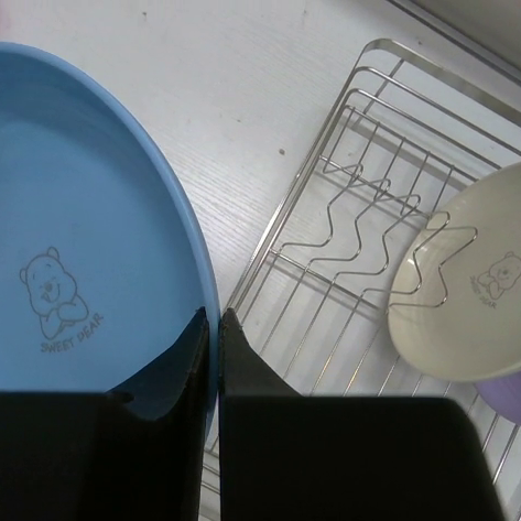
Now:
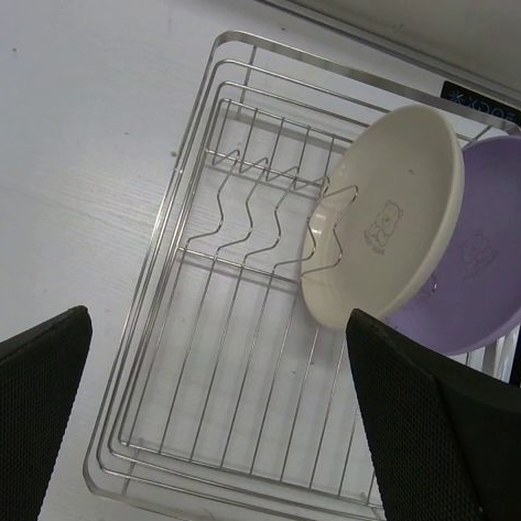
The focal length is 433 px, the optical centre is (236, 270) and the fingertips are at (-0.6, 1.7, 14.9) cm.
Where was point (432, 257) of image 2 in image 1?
out of view
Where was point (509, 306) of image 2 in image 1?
out of view
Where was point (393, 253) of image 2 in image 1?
[508, 311]
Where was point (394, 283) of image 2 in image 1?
[510, 346]
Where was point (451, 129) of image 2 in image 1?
out of view
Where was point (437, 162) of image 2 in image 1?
out of view
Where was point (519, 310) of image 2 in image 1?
out of view
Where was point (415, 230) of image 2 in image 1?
out of view
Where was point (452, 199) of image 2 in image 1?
out of view
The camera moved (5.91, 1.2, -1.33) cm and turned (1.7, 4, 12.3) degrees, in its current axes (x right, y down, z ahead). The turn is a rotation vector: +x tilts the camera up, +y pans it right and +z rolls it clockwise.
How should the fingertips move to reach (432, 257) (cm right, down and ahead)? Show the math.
In image 1: out of view, so can't triangulate
Depth by eye ≈ 28.4 cm
Right of the camera ≈ 13.0 cm
Down from the camera ≈ -0.9 cm
Offset = (right, down, depth) - fingertips = (13.0, -0.9, 28.4) - (-0.6, 1.7, 14.9) = (13.6, -2.6, 13.5) cm
Is that point where the fingertips would close? no
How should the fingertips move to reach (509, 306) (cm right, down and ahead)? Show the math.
In image 1: out of view, so can't triangulate
Depth by eye ≈ 31.1 cm
Right of the camera ≈ 19.9 cm
Down from the camera ≈ 2.6 cm
Offset = (right, down, depth) - fingertips = (19.9, 2.6, 31.1) - (-0.6, 1.7, 14.9) = (20.5, 0.9, 16.2) cm
Is that point where the fingertips would close? no
